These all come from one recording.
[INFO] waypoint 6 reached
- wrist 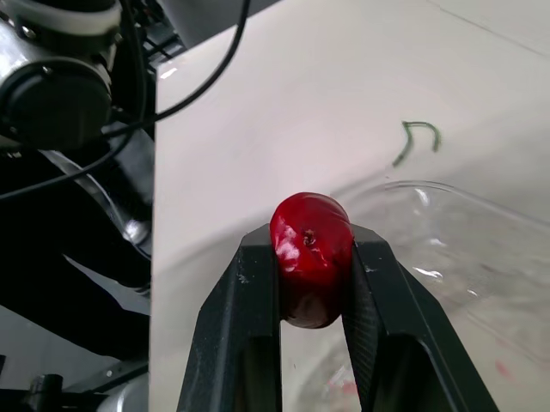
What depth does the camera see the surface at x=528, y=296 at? approximately 170 mm
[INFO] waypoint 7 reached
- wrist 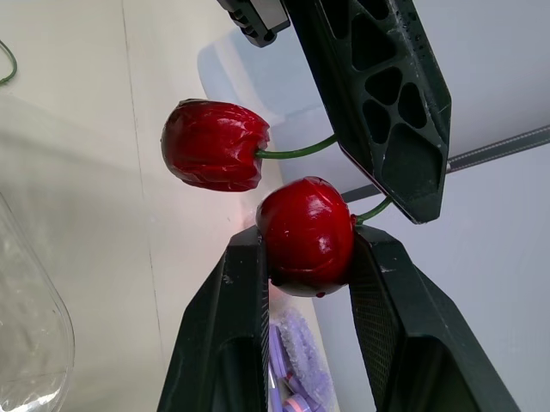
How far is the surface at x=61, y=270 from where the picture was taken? approximately 223 mm
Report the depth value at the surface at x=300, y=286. approximately 84 mm
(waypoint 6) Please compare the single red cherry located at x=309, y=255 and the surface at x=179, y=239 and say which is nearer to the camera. the single red cherry located at x=309, y=255
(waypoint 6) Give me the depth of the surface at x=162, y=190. approximately 359 mm
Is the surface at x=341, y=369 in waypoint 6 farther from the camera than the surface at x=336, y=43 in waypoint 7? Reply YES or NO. YES
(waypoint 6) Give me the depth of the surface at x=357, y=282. approximately 70 mm
